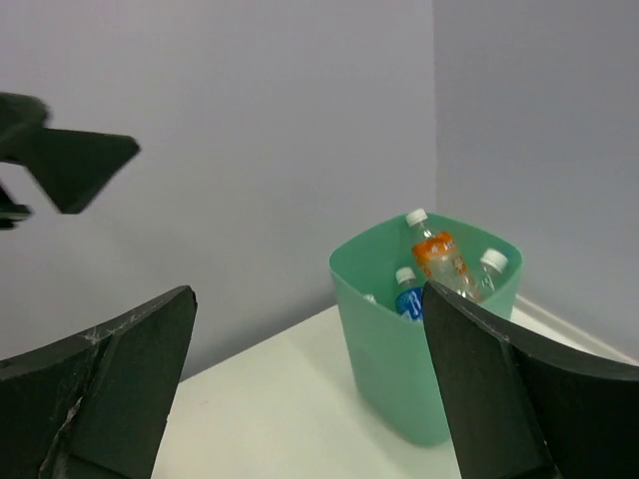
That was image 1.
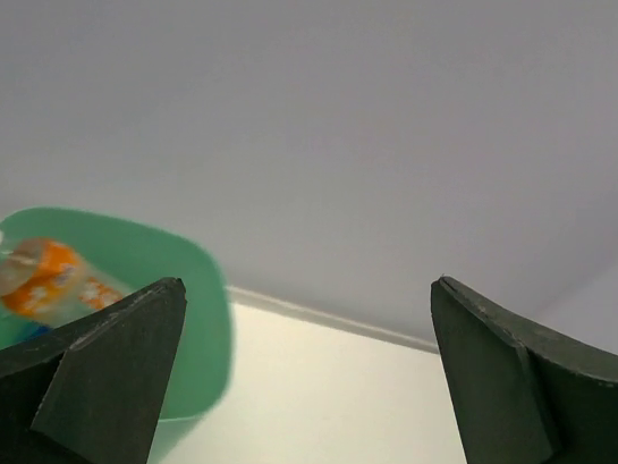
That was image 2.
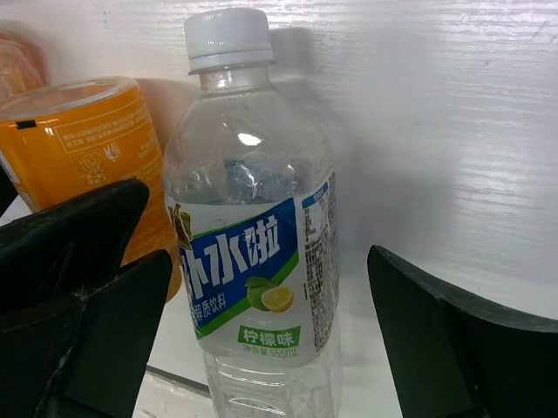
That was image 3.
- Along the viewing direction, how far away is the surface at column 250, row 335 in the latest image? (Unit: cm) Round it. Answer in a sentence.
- It's 13 cm away.
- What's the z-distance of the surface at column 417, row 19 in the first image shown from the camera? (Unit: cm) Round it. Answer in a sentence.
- I'd estimate 70 cm.
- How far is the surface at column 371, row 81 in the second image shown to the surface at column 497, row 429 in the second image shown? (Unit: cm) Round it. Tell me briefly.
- Roughly 55 cm in a straight line.
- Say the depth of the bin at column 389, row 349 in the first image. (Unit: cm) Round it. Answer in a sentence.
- It's about 44 cm away.
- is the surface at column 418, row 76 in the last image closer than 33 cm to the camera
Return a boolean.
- True
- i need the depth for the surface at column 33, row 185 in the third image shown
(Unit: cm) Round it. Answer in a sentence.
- I'd say 13 cm.
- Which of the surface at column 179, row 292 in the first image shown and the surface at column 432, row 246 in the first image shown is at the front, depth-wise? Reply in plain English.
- Closer: the surface at column 179, row 292 in the first image shown
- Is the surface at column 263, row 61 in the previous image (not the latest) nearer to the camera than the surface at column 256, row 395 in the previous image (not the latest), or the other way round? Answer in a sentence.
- The surface at column 263, row 61 in the previous image (not the latest) is closest.
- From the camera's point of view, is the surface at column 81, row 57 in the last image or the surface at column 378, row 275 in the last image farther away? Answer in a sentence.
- The surface at column 81, row 57 in the last image is deeper.
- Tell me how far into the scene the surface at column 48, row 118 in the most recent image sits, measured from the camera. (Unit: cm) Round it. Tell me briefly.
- Roughly 12 cm.
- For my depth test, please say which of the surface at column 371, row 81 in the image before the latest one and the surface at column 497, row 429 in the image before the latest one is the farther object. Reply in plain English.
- Probably the surface at column 371, row 81 in the image before the latest one.
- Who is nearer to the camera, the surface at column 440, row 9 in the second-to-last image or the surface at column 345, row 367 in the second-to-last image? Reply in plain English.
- Going with the surface at column 440, row 9 in the second-to-last image.
